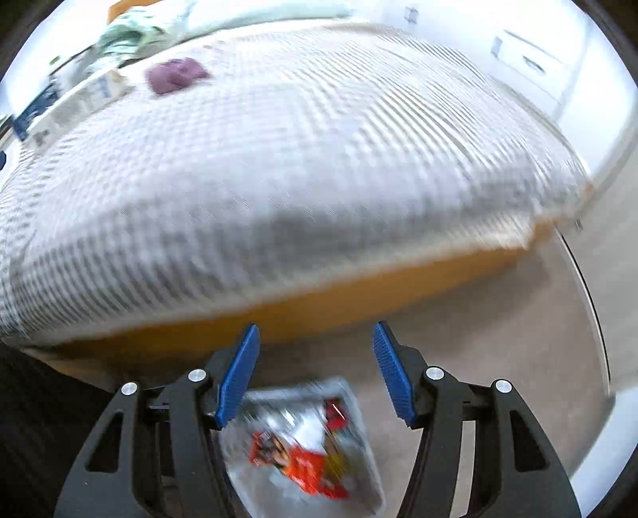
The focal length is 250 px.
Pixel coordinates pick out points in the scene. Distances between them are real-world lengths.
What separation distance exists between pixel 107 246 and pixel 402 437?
1.937 feet

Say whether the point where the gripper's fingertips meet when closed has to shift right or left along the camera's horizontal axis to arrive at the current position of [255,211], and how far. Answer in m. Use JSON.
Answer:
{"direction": "left", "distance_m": 0.038}

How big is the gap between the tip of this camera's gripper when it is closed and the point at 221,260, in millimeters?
76

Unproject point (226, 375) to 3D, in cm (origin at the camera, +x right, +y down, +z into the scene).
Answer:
(-3.1, 3.9, 7.5)

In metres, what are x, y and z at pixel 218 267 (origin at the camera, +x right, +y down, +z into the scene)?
(-0.065, 0.002, 0.152)

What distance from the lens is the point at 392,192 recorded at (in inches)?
6.09

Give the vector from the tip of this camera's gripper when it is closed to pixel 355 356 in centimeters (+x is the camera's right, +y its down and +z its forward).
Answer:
(8.4, 16.7, 37.8)

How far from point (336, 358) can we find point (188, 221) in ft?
1.496

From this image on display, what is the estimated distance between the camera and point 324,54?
297 mm

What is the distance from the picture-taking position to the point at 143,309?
0.154 meters

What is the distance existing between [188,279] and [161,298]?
0.100ft

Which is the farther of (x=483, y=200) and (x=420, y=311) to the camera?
(x=420, y=311)

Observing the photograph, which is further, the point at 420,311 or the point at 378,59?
the point at 420,311

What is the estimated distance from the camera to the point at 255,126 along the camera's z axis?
166mm

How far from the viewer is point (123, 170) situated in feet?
0.462

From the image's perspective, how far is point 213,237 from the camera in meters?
0.140

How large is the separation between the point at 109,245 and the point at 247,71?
11.16 inches

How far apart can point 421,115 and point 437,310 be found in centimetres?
49.1

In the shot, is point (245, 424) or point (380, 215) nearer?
point (380, 215)

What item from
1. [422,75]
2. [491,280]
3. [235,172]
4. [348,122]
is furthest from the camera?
[491,280]

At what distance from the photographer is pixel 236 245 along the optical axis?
147 mm

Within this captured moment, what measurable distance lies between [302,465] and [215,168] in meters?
0.469

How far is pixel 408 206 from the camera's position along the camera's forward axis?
0.520 feet

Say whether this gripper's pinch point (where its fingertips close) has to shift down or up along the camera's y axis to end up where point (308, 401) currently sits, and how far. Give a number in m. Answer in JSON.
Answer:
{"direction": "down", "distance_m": 0.216}

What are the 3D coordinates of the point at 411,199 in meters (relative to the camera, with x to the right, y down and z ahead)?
(0.067, -0.046, 0.157)

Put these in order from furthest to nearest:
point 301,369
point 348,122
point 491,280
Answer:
point 491,280, point 301,369, point 348,122

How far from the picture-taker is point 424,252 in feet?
0.643
